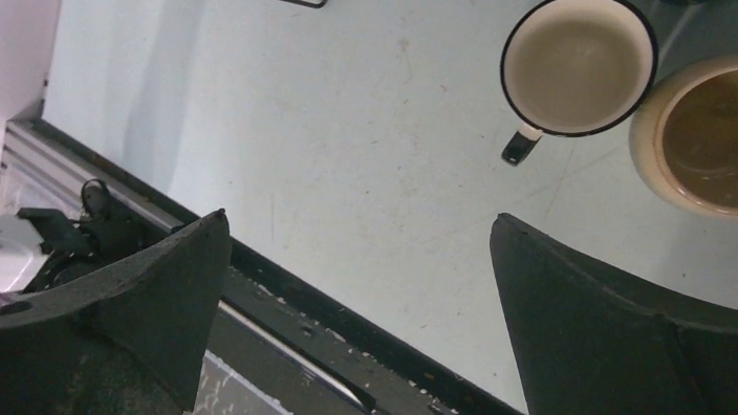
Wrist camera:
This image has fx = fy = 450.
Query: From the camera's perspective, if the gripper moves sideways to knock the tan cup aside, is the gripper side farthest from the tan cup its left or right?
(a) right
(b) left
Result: b
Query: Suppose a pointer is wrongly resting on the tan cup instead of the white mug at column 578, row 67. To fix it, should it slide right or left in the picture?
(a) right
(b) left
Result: b
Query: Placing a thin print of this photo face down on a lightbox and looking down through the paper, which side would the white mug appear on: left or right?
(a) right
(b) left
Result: b
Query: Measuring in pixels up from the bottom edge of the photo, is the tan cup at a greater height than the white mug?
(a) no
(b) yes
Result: a
